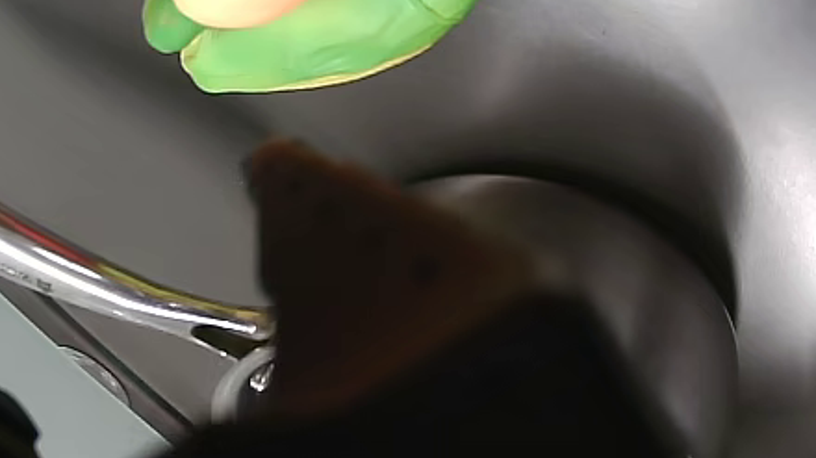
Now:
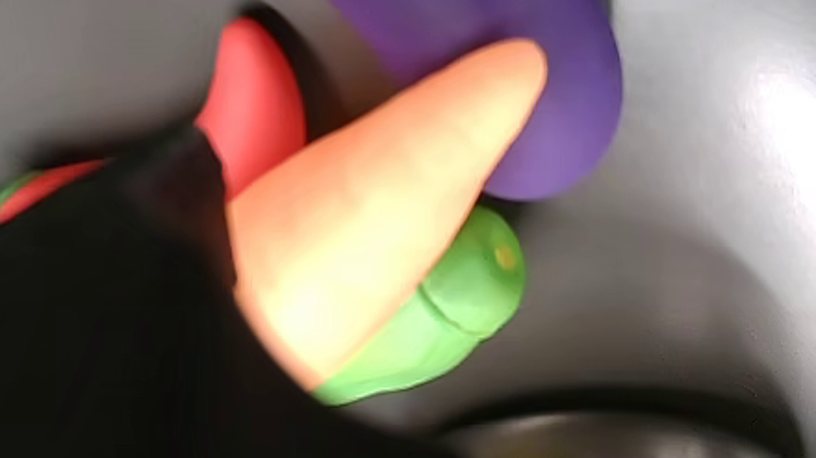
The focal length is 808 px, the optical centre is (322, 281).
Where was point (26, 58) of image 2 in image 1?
out of view
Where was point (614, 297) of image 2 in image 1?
[564, 56]
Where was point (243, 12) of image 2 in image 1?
out of view
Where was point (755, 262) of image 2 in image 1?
[691, 40]
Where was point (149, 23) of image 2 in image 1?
out of view
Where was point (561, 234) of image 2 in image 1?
out of view
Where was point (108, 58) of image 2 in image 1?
out of view
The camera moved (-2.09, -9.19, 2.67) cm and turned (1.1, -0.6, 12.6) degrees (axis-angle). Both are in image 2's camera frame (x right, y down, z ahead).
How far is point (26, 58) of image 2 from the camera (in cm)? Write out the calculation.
Match in image 1: out of view, so can't triangulate
Depth ≈ 20.9 cm
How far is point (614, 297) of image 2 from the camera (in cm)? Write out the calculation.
Match in image 1: (564, 56)
Lens distortion: too large to triangulate
Depth ≈ 22.5 cm
